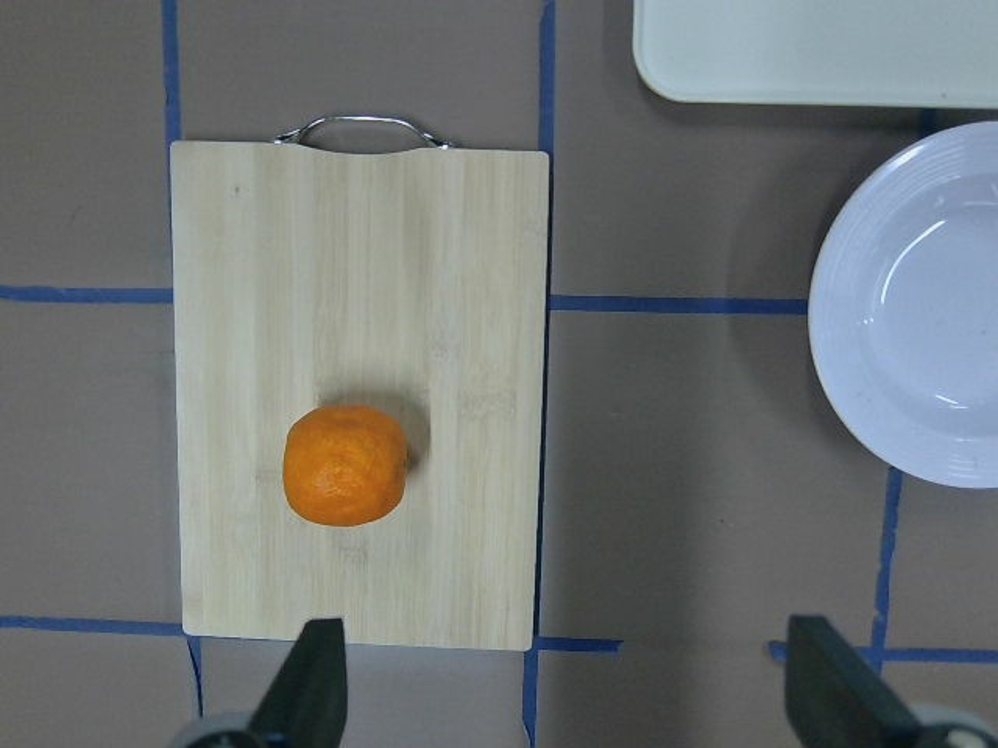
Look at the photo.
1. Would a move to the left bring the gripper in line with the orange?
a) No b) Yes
b
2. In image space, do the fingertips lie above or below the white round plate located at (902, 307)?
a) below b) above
a
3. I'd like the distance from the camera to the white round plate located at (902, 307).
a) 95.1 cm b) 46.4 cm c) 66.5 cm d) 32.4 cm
b
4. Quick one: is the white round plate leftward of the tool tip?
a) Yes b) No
b
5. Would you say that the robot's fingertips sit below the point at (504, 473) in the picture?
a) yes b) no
a
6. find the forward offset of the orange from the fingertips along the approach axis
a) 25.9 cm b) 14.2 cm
a
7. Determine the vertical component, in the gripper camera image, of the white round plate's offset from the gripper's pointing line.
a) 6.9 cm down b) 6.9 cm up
b
